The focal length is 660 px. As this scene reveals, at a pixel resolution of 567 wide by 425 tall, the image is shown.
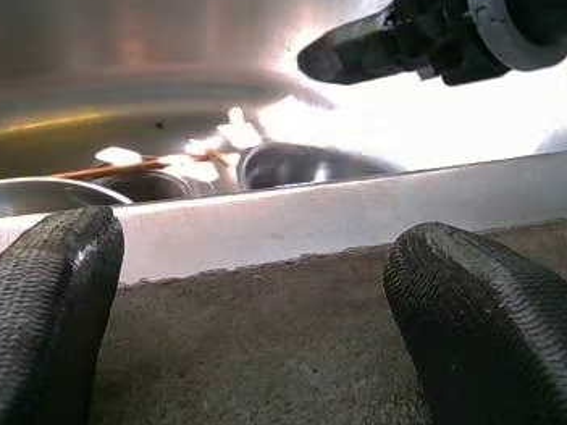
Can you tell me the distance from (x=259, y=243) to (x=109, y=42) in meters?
0.492

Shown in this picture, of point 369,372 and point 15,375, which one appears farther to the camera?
point 369,372

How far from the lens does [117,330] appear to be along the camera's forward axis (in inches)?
4.07

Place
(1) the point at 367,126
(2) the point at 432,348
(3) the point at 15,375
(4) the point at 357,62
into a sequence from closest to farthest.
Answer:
1. (3) the point at 15,375
2. (2) the point at 432,348
3. (4) the point at 357,62
4. (1) the point at 367,126

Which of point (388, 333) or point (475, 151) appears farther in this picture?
point (475, 151)

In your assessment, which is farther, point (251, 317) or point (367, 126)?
point (367, 126)

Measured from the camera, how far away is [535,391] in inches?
2.70

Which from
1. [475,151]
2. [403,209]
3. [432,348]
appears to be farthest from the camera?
[475,151]

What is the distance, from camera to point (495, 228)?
141mm

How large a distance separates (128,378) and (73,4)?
0.513 m

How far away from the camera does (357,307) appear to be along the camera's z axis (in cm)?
11.5

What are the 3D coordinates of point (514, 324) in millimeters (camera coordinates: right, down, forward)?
(24, 12, 73)

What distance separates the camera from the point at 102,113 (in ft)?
1.885

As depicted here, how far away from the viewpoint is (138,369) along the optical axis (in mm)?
96

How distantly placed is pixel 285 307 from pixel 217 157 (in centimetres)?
46.0

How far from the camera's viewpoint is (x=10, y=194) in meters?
0.393

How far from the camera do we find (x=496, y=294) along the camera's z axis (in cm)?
7.7

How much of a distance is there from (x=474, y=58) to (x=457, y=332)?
216 millimetres

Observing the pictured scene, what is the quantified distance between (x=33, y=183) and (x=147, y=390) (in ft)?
1.119

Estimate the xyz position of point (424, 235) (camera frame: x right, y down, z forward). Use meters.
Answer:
(0.019, 0.003, 0.096)

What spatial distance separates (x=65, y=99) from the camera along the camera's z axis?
0.563 m

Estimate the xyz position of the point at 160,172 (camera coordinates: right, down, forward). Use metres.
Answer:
(-0.103, -0.033, 0.541)
